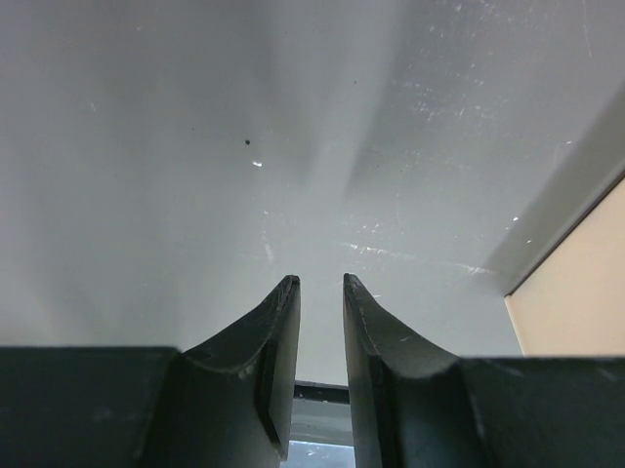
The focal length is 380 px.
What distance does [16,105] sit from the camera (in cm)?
15.1

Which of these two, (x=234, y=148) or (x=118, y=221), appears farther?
(x=118, y=221)

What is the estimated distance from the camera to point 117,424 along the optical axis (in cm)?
3.1

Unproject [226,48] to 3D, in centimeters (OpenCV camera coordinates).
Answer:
(-3.2, -6.6, 13.3)

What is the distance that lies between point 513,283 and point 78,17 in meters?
0.246

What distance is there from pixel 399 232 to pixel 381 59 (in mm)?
91

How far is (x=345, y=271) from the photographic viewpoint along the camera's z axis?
22.4 cm

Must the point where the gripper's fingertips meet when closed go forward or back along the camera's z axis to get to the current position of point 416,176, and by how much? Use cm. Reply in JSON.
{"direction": "forward", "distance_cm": 2.3}

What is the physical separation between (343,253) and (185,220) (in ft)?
0.281

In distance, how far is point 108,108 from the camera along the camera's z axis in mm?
151

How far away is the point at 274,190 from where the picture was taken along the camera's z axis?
0.181 metres

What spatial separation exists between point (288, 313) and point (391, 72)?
0.309 ft

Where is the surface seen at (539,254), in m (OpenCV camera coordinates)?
(0.123, 0.011, 0.209)

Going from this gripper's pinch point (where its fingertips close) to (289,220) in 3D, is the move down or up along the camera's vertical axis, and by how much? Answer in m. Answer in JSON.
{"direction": "up", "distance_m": 0.026}

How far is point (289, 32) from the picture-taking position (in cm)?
12.9

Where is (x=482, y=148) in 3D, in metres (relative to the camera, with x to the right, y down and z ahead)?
(0.070, -0.037, 0.161)

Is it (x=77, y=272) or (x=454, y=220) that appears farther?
(x=77, y=272)

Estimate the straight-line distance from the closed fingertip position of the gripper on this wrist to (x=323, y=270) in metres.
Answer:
0.075

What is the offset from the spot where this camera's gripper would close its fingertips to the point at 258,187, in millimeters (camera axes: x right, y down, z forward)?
(-29, -41, 30)

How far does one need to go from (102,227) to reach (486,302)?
233 millimetres

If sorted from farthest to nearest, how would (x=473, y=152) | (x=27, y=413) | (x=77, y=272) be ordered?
(x=77, y=272) → (x=473, y=152) → (x=27, y=413)

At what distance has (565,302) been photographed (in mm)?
189

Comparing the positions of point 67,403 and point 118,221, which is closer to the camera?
point 67,403

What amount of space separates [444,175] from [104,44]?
14.4 centimetres

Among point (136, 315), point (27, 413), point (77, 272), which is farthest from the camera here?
point (136, 315)

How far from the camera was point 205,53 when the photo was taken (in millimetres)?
135

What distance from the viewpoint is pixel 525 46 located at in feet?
0.428
